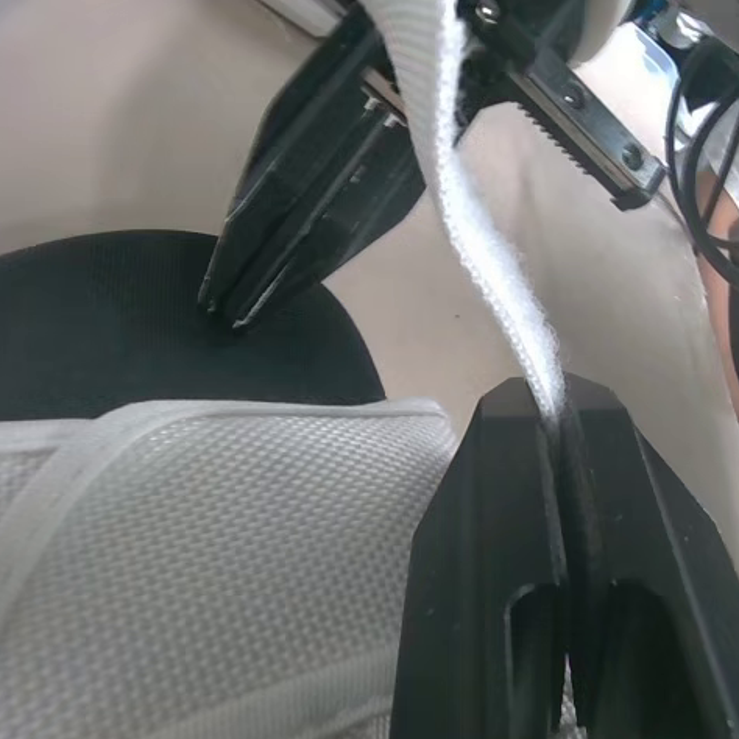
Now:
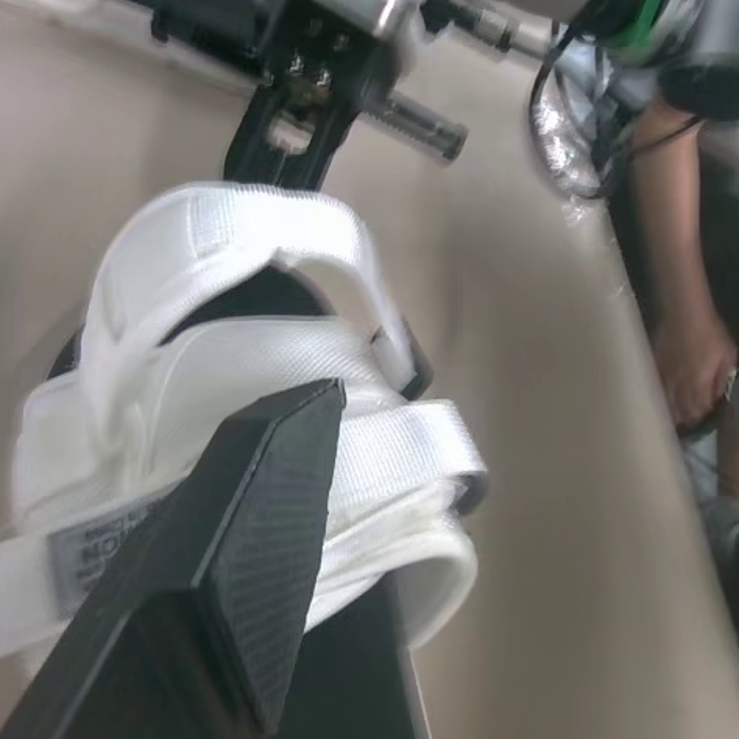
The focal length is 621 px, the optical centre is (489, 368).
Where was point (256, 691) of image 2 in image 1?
on the gripper
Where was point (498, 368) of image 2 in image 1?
hidden
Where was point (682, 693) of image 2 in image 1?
out of view
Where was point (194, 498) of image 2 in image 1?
on the gripper
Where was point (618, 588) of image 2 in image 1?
out of view
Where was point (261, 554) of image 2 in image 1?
on the gripper
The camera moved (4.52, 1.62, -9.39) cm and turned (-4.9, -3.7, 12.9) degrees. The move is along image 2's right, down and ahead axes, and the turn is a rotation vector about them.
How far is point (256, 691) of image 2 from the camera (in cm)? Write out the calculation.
Match in image 1: it moves with the camera, so can't triangulate
Depth by eye ≈ 6.4 cm
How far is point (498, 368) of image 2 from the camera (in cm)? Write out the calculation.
Match in image 1: hidden, so can't triangulate
Depth by eye ≈ 28.1 cm
